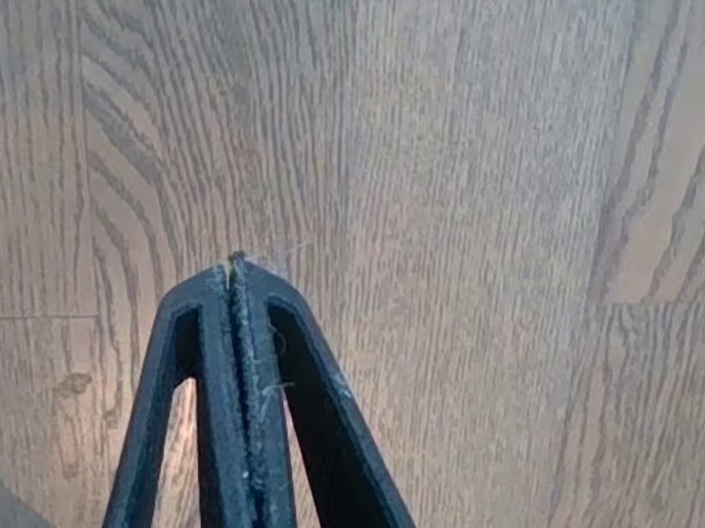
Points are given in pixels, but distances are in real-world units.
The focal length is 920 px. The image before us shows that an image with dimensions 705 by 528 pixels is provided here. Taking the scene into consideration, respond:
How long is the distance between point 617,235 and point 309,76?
0.171 m

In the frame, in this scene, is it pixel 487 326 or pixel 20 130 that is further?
pixel 487 326

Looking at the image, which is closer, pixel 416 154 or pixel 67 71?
pixel 67 71

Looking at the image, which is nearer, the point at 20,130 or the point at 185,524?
the point at 20,130

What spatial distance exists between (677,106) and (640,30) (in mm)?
41

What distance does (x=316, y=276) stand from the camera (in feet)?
1.535

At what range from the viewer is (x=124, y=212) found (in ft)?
1.447

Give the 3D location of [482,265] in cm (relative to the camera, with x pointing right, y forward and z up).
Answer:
(6.1, 47.9, -0.2)

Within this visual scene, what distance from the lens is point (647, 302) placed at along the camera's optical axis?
19.68 inches

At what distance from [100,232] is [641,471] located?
32.0 cm

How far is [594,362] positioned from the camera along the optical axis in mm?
506

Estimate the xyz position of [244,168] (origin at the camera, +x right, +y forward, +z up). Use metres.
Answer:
(-0.053, 0.443, 0.045)

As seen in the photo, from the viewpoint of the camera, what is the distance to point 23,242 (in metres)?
0.437

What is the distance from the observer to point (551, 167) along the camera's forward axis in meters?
0.468

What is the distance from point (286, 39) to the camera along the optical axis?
0.427 m

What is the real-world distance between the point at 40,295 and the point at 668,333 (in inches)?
12.63

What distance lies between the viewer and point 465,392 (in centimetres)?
50.0
